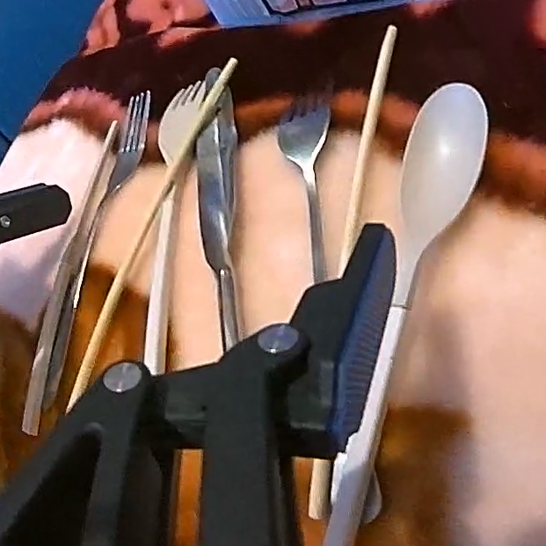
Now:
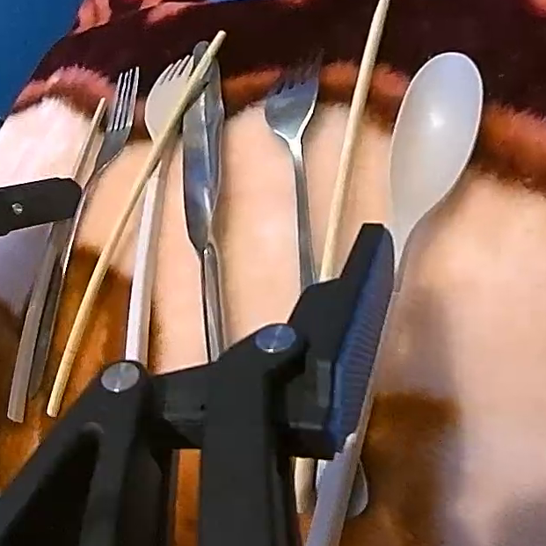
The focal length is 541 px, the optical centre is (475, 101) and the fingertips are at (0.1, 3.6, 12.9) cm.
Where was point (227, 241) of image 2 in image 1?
[243, 262]
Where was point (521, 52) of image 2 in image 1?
[525, 81]
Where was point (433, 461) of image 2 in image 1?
[446, 469]
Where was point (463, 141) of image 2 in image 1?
[470, 167]
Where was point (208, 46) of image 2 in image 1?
[220, 73]
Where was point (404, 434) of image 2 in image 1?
[418, 444]
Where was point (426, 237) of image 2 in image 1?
[436, 259]
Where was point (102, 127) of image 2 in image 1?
[114, 148]
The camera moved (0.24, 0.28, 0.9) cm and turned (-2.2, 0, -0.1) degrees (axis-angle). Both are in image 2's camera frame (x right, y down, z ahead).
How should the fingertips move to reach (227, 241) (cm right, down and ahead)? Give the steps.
Match in image 1: (243, 262)
Lens distortion: too large to triangulate
Estimated depth ≈ 17.0 cm
Right of the camera ≈ -8.7 cm
Down from the camera ≈ 4.9 cm
From the fingertips = (right, down, depth) - fingertips = (-8.7, 4.9, 17.0) - (0.1, 3.6, 12.9) = (-8.8, 1.3, 4.1) cm
Between the fingers? no
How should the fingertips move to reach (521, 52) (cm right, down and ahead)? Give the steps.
Match in image 1: (525, 81)
Lens distortion: small
Corrected for the turn = (525, 81) rotated by (2.2, 0, 0.1) degrees = (525, 60)
Parallax in y = 60 - 52 = 8 px, too small to triangulate
Estimated depth ≈ 18.9 cm
Right of the camera = (x - centre x) * depth / focal length = (521 - 475) * 18.9 / 541 = 1.6 cm
Down from the camera = (y - centre y) * depth / focal length = (52 - 101) * 18.9 / 541 = -1.7 cm
From the fingertips = (right, down, depth) - fingertips = (1.6, -1.7, 18.9) - (0.1, 3.6, 12.9) = (1.5, -5.3, 6.0) cm
Between the fingers? no
